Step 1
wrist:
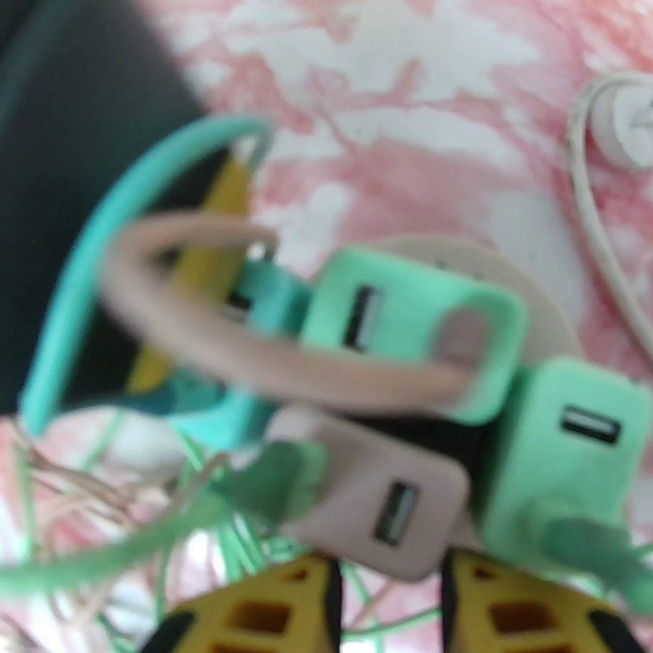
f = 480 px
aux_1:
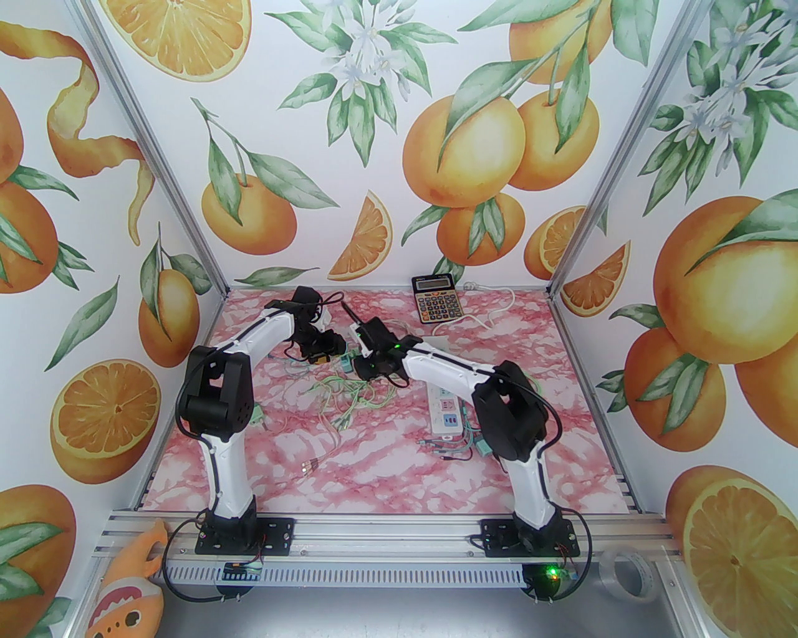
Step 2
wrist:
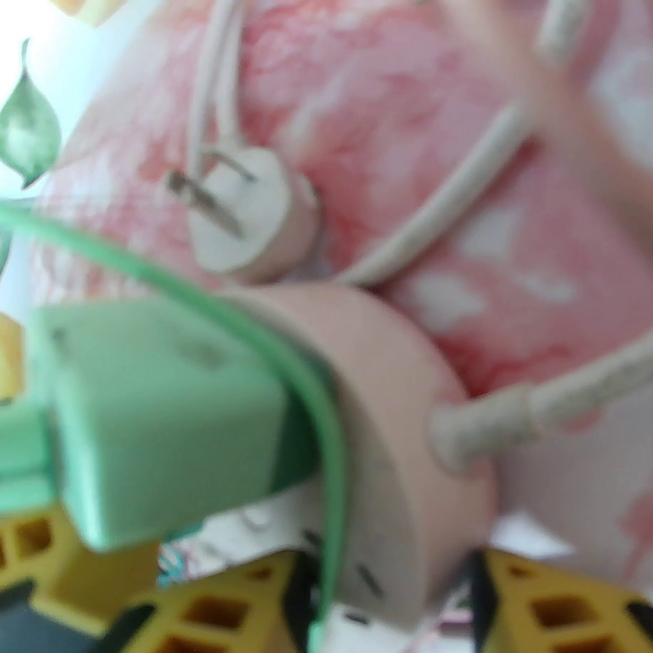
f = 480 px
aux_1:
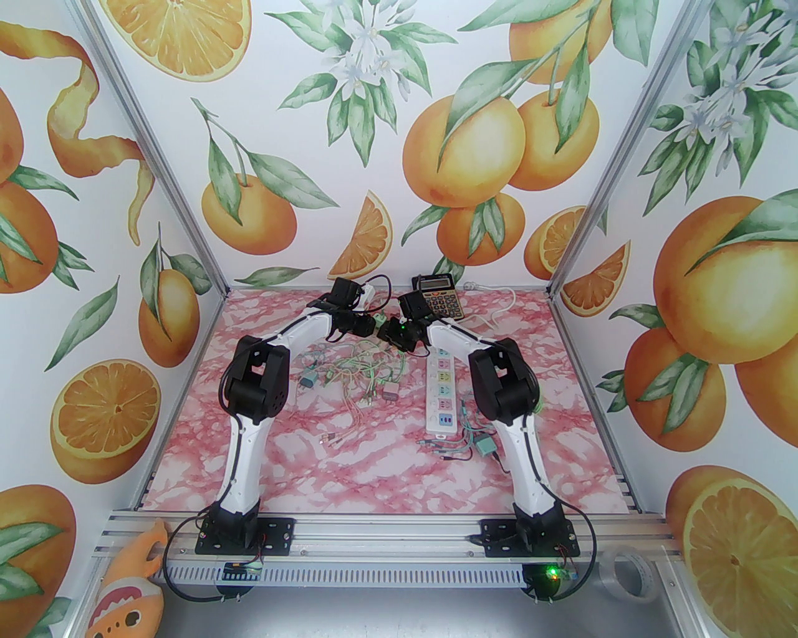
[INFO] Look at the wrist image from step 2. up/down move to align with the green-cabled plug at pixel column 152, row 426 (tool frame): 2.1 in up
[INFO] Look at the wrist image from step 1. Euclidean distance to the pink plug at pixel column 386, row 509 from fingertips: 0.9 in
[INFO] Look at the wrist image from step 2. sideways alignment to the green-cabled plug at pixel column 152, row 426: 1.2 in to the left
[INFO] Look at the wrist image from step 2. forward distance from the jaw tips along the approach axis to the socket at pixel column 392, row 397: 0.4 in
